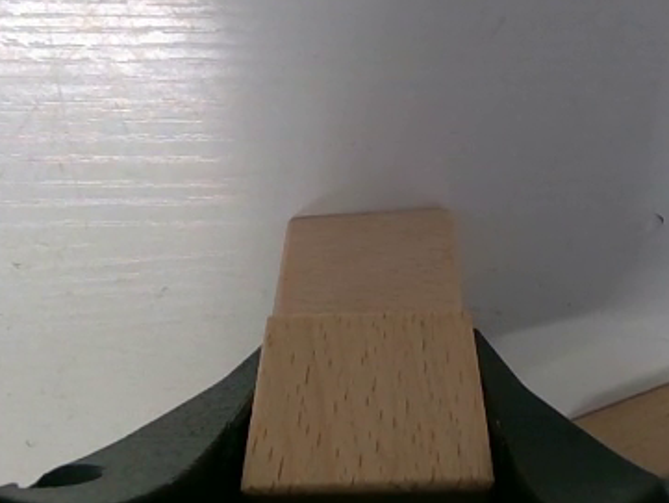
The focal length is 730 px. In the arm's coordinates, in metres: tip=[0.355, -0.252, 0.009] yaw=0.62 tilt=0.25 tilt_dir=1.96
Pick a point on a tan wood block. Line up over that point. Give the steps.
Tan wood block: at (649, 429)
Where the gripper would land: (381, 330)
Offset right in the image ≈ 0.058 m
Offset up in the image ≈ -0.023 m
Image right, in the arm's axes = (cos(yaw), sin(yaw)) = (cos(0.62), sin(0.62)) = (0.814, 0.581)
Image up, in the arm's axes = (-sin(yaw), cos(yaw)) = (-0.581, 0.814)
Move = offset right × image right + offset up × image up = 0.058 × (0.814, 0.581) + (-0.023) × (-0.581, 0.814) = (0.061, 0.015) m
Goal = tip + move = (0.355, -0.252) + (0.061, 0.015) = (0.416, -0.237) m
Length of the move = √(0.061² + 0.015²) = 0.063 m
Lined up before moving (within 0.02 m)? 0.063 ≥ 0.02, so no
